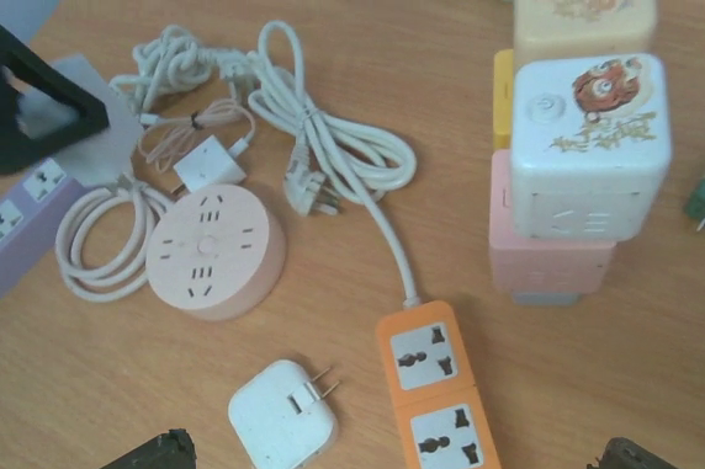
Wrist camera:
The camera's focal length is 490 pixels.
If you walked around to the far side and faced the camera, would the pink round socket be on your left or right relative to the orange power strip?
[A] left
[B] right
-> B
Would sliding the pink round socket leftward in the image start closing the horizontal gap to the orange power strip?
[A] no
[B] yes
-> A
